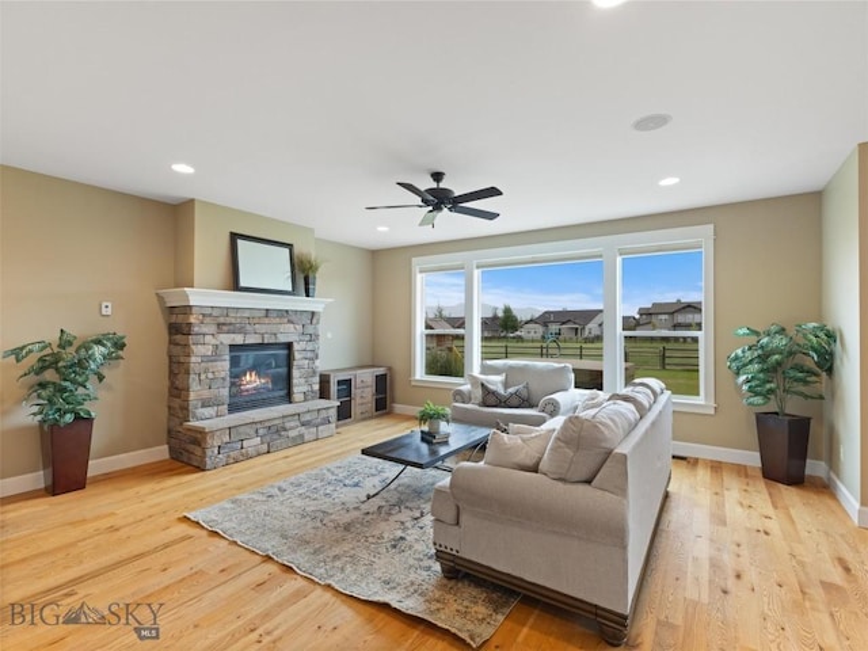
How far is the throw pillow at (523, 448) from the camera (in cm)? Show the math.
Endpoints: (485, 450), (545, 450)
Actual size ≈ 31.3 cm
Apparent size = 545 − 485 = 60 px
Focal length ≈ 430 px
Depth = focal length × actual size / apparent size = 430 × 31.3 / 60 = 224.3 cm
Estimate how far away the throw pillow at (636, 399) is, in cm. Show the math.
Endpoints: (613, 393), (649, 411)
Actual size ≈ 25.9 cm
Apparent size = √((649 − 613)² + (411 − 393)²) = 40 px
Depth = focal length × actual size / apparent size = 430 × 25.9 / 40 = 278.4 cm
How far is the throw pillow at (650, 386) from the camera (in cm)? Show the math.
Endpoints: (633, 379), (662, 393)
Actual size ≈ 25.2 cm
Apparent size = √((662 − 633)² + (393 − 379)²) = 32 px
Depth = focal length × actual size / apparent size = 430 × 25.2 / 32 = 338.6 cm
